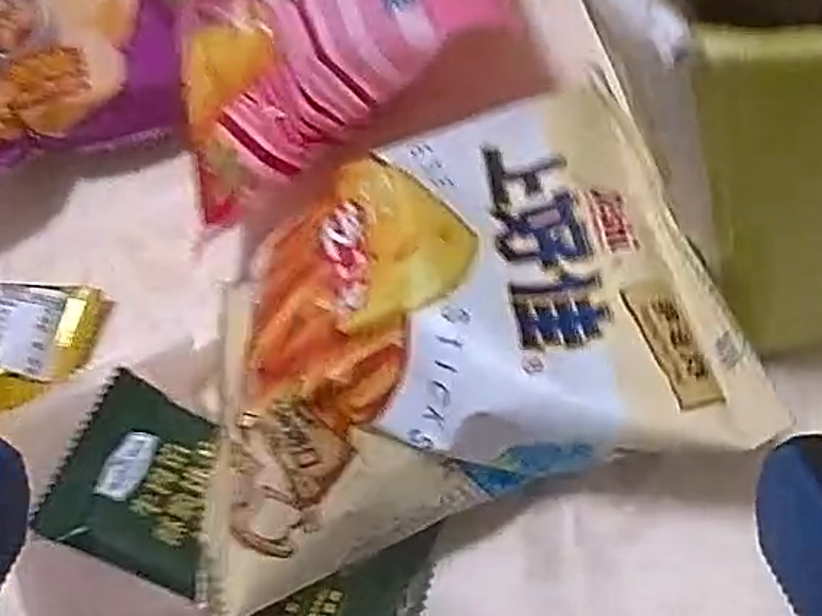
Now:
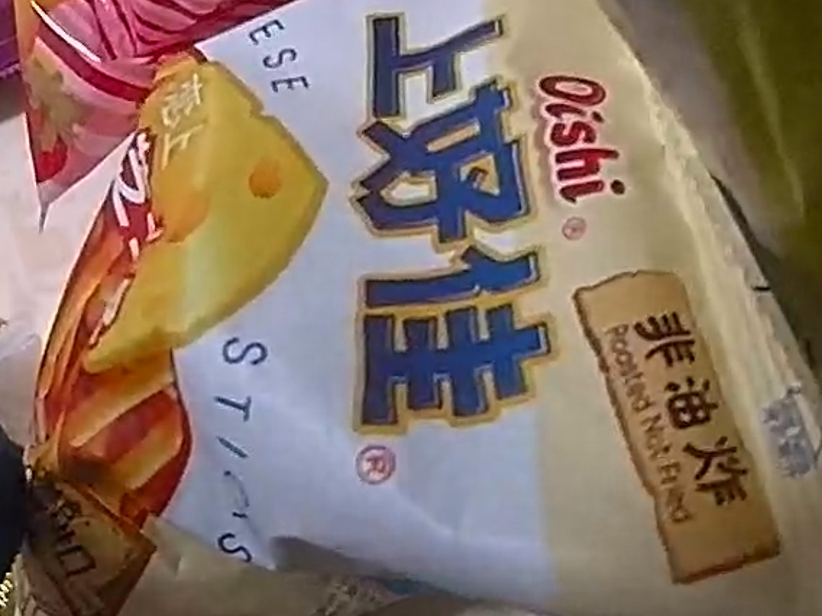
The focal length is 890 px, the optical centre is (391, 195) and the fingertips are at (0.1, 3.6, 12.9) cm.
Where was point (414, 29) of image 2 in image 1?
[509, 158]
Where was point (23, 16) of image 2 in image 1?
[201, 105]
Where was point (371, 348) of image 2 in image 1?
[519, 316]
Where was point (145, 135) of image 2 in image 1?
[350, 204]
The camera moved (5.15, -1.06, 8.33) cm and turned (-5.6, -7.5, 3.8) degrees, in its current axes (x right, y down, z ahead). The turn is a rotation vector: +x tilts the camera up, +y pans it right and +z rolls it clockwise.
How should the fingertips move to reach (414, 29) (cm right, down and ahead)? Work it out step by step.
In image 1: (509, 158)
Lens distortion: small
With the camera's turn undone = (509, 158) rotated by (5.6, 7.5, -3.8) degrees = (626, 56)
Parallax in x = 626 − 414 = 212 px
Pixels from centre = 626 − 391 = 235 px
Depth = (focal length × move right − pixels from centre × move ahead) / parallax = (890 × 5.15 − 235 × 8.33) / 212 = (4583.5 − 1957.55) / 212 = 2625.95 / 212 = 12.4 cm
Right of the camera = (x − centre x) × depth / focal length = (414 − 391) × 12.4 / 890 = 0.3 cm
Down from the camera = (y − centre y) × depth / focal length = (29 − 195) × 12.4 / 890 = -2.3 cm
From the fingertips = (right, down, depth) − fingertips = (0.3, -2.3, 12.4) − (0.1, 3.6, 12.9) = (0.2, -5.9, -0.5) cm
Would closing now pinch that exact spot? no
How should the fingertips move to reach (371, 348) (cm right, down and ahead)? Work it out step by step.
In image 1: (519, 316)
Lens distortion: small
With the camera's turn undone = (519, 316) rotated by (5.6, 7.5, -3.8) degrees = (644, 218)
Parallax in x = 644 − 371 = 273 px
Pixels from centre = 644 − 391 = 253 px
Depth = (focal length × move right − pixels from centre × move ahead) / parallax = (890 × 5.15 − 253 × 8.33) / 273 = (4583.5 − 2107.49) / 273 = 2476.01 / 273 = 9.1 cm
Right of the camera = (x − centre x) × depth / focal length = (371 − 391) × 9.1 / 890 = -0.2 cm
Down from the camera = (y − centre y) × depth / focal length = (348 − 195) × 9.1 / 890 = 1.6 cm
From the fingertips = (right, down, depth) − fingertips = (-0.2, 1.6, 9.1) − (0.1, 3.6, 12.9) = (-0.3, -2.0, -3.8) cm
Would closing now pinch that exact spot? no
